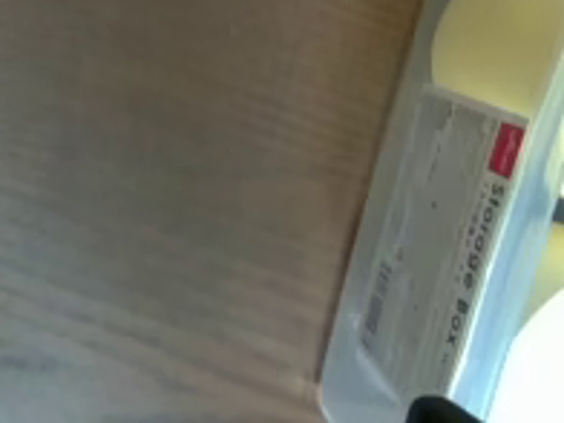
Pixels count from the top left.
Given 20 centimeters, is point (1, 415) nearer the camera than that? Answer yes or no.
No.

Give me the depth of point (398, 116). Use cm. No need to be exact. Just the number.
30

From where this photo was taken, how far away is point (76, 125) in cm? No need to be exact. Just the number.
28

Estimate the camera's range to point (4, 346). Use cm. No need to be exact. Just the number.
29

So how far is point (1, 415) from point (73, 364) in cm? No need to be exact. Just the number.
3

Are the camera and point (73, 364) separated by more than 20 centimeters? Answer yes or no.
Yes.

